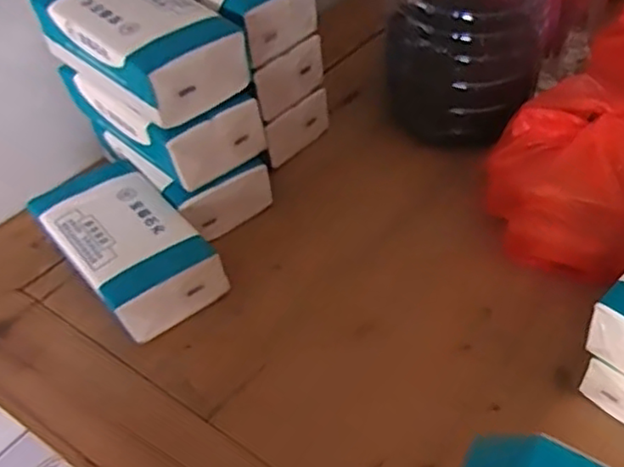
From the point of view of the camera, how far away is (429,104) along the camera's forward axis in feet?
2.31

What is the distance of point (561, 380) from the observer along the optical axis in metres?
0.50

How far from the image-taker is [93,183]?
634 mm

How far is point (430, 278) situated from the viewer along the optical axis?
0.59 metres

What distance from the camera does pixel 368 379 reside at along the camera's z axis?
524mm

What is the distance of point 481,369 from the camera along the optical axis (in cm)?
52.0

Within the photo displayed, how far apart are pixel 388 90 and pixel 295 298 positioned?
281mm

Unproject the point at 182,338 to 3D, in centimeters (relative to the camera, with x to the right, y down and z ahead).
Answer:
(-10.3, 9.1, 57.2)

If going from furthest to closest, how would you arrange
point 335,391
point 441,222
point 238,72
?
point 441,222
point 238,72
point 335,391

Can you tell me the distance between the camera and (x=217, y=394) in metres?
0.53

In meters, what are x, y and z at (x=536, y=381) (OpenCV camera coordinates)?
(0.186, 0.123, 0.503)

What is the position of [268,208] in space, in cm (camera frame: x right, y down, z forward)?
(-3.7, -2.2, 66.6)

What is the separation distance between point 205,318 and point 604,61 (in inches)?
19.54

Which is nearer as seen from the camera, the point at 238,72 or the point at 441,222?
the point at 238,72

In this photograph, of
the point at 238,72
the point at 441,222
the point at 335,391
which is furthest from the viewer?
the point at 441,222

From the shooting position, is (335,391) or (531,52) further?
(531,52)

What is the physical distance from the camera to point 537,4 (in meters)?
0.63

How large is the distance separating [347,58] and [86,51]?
345 millimetres

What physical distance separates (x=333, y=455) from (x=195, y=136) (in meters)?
0.28

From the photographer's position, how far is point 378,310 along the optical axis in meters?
0.57

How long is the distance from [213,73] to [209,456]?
30.0 cm

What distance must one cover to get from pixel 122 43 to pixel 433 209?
307 mm

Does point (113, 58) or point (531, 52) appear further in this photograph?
point (531, 52)
